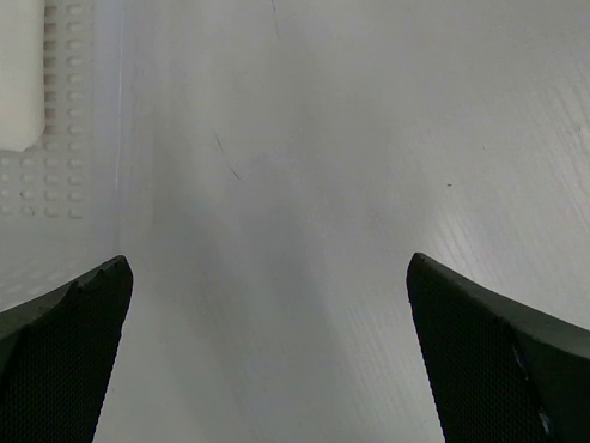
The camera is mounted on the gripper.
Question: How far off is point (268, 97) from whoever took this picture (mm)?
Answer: 234

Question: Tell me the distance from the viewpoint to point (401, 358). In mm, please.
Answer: 237

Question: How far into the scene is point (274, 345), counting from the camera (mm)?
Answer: 246

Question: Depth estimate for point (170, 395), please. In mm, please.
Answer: 257

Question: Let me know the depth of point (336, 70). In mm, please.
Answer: 228

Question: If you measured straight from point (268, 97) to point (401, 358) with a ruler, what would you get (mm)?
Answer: 146

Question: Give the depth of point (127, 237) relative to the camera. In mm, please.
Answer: 252

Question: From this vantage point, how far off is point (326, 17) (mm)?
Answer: 226

